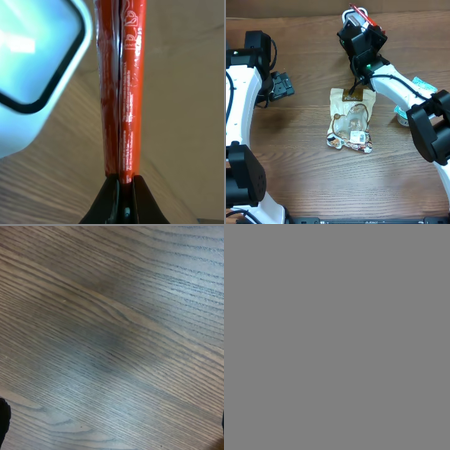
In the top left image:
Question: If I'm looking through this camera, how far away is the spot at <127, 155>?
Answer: 3.3 inches

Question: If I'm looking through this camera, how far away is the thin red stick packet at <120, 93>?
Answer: 3.2 inches

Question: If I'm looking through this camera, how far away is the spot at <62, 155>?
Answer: 8.9 inches

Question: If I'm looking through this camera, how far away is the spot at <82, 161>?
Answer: 9.8 inches

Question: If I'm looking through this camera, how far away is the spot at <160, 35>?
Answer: 8.1 inches

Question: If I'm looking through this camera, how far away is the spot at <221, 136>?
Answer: 11.5 inches

